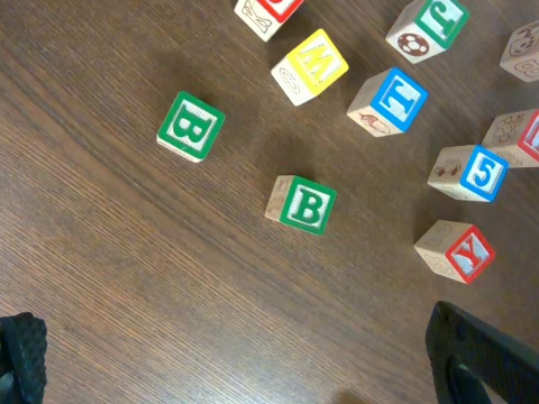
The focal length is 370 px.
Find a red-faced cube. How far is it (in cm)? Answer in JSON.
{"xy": [455, 250], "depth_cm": 24.1}
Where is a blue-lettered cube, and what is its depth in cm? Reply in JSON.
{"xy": [467, 174], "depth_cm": 23.9}
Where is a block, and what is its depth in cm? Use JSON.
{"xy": [312, 66], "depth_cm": 21.6}
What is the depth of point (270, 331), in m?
0.253
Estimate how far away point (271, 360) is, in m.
0.255
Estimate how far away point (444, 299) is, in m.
0.276
